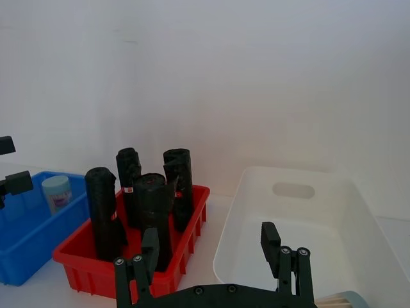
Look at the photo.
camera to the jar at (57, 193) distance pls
approx. 50.5 cm

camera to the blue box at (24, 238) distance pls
approx. 37.2 cm

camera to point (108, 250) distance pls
approx. 39.9 cm

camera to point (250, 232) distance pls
approx. 48.0 cm

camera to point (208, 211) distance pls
approx. 55.9 cm

